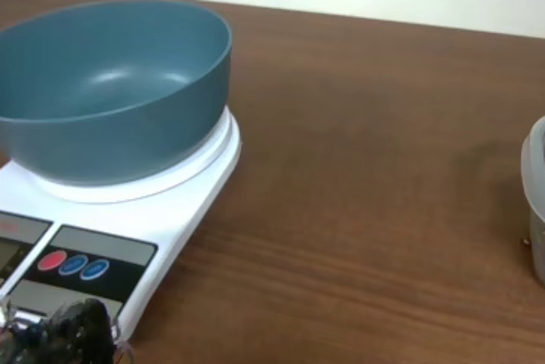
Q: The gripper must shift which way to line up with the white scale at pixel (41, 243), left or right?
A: left
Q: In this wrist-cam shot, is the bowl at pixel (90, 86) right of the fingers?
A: no
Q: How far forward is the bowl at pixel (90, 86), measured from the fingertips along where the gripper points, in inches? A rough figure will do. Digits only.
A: 12
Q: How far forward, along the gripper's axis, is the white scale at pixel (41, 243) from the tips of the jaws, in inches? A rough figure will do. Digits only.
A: 7
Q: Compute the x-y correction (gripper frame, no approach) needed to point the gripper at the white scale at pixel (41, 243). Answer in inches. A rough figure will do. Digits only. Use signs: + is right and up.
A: (-7, -4)
